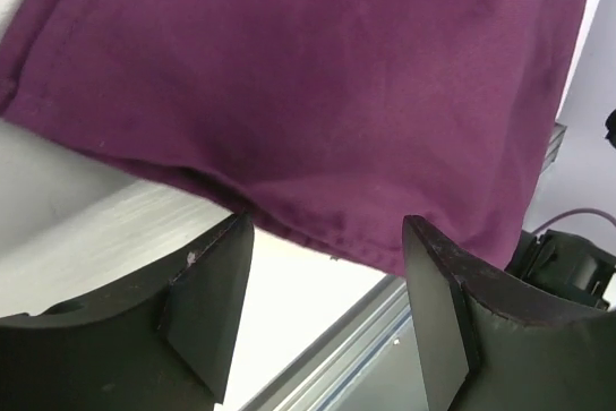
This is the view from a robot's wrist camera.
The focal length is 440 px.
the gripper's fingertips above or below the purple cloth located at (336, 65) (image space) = below
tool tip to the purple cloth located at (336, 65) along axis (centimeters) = 6.5
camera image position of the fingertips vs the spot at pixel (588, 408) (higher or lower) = higher
